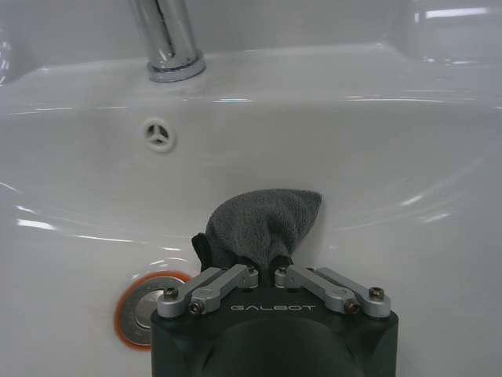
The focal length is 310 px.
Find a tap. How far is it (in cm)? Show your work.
Position in the image: (176, 59)
Opposite edges: (145, 43), (191, 30)
Size in the image = √((191 - 145)² + (43 - 30)²) = 48 px
True size ≈ 3.8 cm
Distance from the camera = focal length × true size / size in the image = 310 × 3.8 / 48 = 24.5 cm
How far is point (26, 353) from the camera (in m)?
0.23
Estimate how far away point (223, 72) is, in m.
0.25
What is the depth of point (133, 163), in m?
0.25
